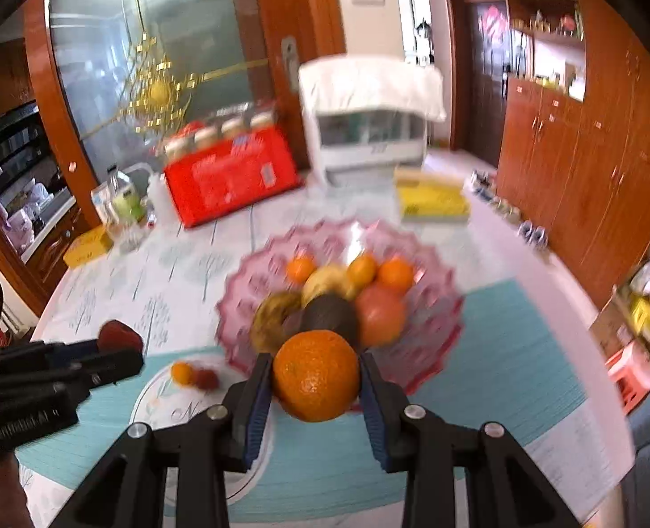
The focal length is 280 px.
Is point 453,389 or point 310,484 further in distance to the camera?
point 453,389

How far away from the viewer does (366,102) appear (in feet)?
1.439

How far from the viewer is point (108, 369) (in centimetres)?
10.3

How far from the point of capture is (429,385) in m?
0.267

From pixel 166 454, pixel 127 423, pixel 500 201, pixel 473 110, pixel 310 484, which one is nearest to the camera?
pixel 166 454

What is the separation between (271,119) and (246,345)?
1.671 ft

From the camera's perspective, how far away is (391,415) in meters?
0.073

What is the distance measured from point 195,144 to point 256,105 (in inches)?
8.82

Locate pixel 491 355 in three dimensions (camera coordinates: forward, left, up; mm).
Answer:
(280, -209, -108)

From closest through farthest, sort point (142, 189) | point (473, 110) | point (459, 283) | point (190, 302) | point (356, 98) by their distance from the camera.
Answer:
point (459, 283), point (190, 302), point (356, 98), point (142, 189), point (473, 110)

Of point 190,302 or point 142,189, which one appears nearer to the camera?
point 190,302

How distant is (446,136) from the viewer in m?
2.851

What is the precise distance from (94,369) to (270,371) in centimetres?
9.7

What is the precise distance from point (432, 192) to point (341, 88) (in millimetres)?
255

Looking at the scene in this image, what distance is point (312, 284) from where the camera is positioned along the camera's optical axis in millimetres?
317

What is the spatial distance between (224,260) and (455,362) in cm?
40.4

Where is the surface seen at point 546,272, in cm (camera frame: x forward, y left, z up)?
(36.7, -39.2, -0.4)

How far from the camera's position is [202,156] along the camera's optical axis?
50.7 centimetres

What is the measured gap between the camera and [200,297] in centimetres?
40.5

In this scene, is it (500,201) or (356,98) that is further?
(500,201)

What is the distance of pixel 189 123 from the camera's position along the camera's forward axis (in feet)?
1.956

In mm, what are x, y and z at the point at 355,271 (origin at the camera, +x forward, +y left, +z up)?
(311, -35, -8)

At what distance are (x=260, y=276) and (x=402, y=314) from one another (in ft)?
0.619
